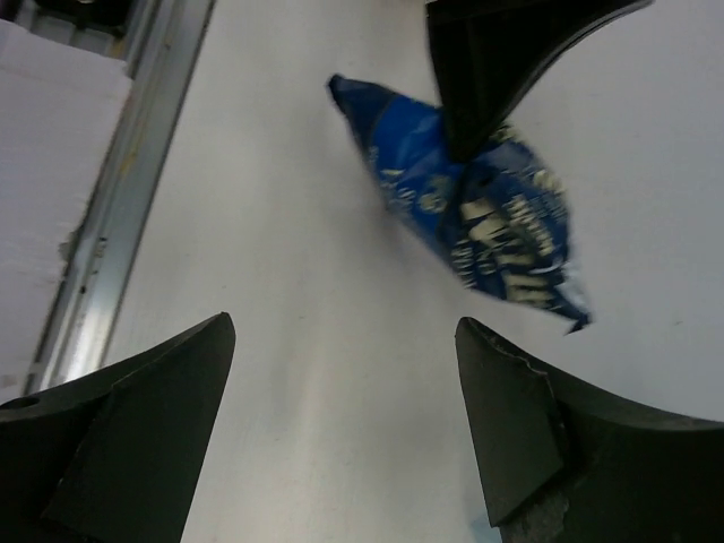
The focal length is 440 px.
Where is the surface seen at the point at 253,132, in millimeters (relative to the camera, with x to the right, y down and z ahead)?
(-95, -128, 388)

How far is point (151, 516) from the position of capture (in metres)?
0.092

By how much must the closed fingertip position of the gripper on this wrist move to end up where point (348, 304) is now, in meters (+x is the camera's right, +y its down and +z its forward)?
(-0.005, 0.006, 0.227)

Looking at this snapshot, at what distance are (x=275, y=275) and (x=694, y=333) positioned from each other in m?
0.445

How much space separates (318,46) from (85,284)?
11.70 inches

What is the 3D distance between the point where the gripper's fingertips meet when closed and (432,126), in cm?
16.8

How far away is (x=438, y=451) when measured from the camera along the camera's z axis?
36.9 centimetres

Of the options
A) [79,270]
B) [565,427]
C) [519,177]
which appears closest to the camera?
[565,427]

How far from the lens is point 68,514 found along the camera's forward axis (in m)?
0.069

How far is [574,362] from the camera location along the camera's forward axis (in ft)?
1.387

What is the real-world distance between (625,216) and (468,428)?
0.969 ft

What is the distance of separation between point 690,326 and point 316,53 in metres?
0.481

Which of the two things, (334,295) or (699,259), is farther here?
(699,259)

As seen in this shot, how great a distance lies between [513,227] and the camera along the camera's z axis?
24.3cm

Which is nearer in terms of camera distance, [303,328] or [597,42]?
[303,328]

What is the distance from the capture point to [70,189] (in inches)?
13.23

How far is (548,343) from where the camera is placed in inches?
16.53

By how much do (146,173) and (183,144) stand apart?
3.9 centimetres

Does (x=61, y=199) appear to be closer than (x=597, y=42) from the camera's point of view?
Yes

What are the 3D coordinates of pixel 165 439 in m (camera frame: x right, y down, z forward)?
(-0.044, 0.036, 0.098)

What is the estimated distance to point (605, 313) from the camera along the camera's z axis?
1.461 feet

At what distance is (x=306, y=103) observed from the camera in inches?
16.06

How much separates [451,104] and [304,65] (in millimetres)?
221

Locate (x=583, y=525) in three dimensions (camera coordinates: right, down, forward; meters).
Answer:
(0.035, 0.039, 0.070)

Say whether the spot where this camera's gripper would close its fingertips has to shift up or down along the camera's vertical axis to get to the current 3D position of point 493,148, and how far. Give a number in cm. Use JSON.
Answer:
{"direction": "up", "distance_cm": 9.0}

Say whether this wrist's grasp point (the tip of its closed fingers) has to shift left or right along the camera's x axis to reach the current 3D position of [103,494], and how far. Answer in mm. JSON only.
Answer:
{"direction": "left", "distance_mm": 38}

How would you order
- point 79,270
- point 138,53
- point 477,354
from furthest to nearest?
point 138,53
point 79,270
point 477,354
